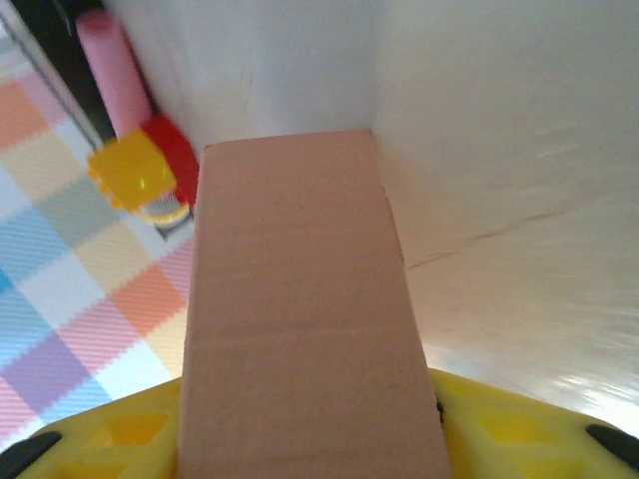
In the end effector's frame, what is the left/right and up/down move toward the pink cylinder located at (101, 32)?
Answer:
left 0.115 m, up 0.081 m
How far ahead of the fingertips, in the direction they point, is the pink cylinder?
Answer:
0.164 m
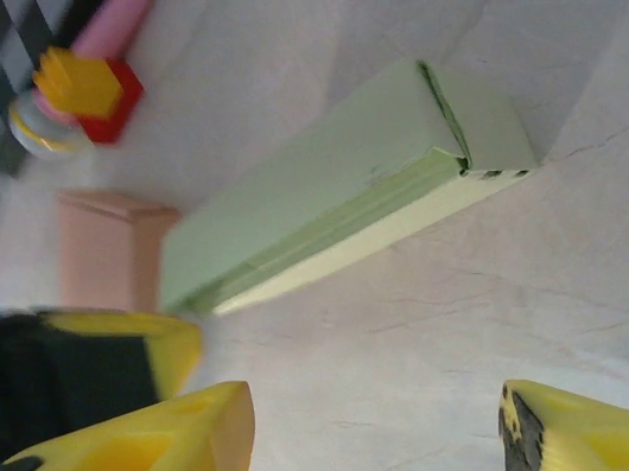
In the end effector's frame, what is the left/right and up/down move toward the pink tube located at (107, 37)?
Answer:
left 0.202 m, up 0.048 m
How far ahead of the fingertips, in the direction they point, is the pink tube located at (107, 37)?
Answer:
0.313 m
